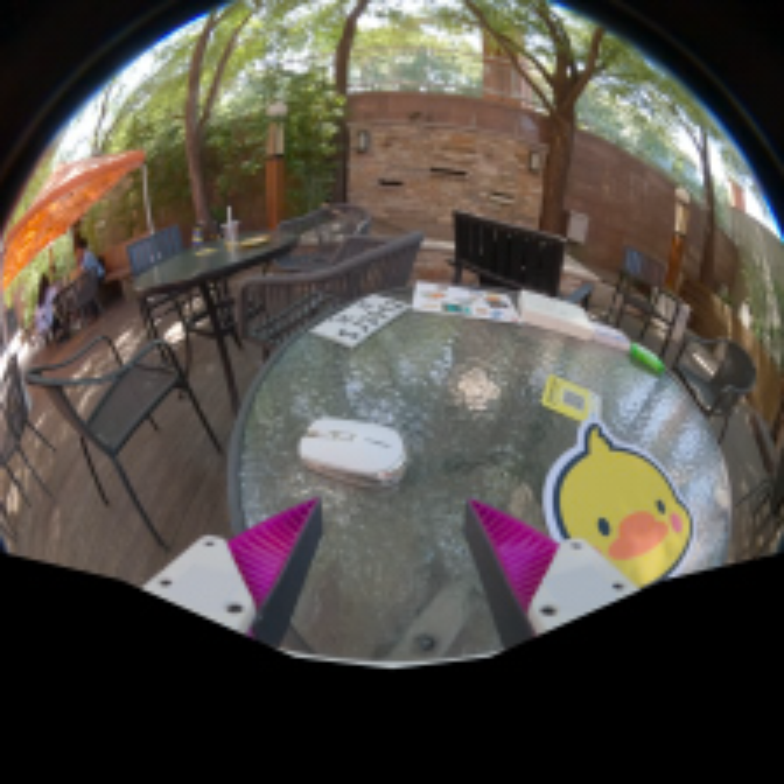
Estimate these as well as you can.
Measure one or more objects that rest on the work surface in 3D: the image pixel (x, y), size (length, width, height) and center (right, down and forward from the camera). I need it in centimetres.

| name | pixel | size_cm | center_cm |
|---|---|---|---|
| white computer mouse | [369, 453] | [9.9, 5.3, 2.4] | [-3.5, 5.4, 27.8] |

